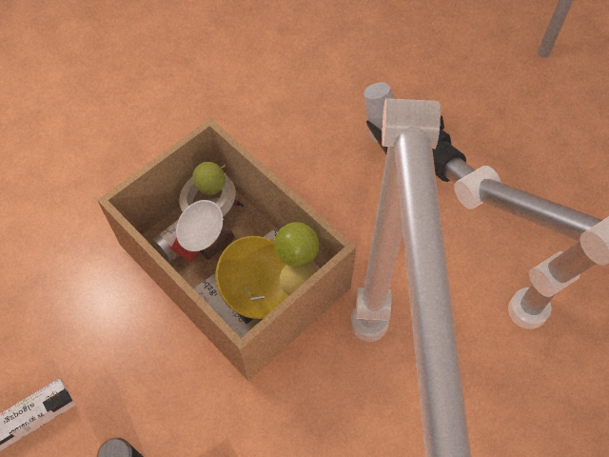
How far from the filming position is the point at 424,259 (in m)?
0.672

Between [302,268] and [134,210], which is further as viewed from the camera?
[134,210]

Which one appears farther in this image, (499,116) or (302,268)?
(499,116)

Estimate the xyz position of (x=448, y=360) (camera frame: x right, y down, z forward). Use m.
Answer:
(0.132, 0.121, 0.632)

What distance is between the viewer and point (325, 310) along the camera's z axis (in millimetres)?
1288

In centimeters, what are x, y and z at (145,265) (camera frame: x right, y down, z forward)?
(-29.4, 6.8, 127.3)

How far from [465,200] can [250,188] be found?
414 millimetres

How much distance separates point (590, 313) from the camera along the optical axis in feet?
4.209

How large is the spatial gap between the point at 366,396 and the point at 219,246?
39.4cm

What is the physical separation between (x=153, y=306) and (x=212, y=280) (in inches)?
4.80

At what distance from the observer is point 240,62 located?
5.204ft

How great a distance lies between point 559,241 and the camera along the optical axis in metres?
1.357

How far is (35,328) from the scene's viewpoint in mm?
1274

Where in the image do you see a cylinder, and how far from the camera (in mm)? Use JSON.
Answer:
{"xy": [220, 244], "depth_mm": 1323}

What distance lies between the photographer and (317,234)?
1.224 m

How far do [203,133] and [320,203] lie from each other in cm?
27.9

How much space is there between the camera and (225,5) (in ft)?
5.495

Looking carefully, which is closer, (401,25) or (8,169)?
(8,169)
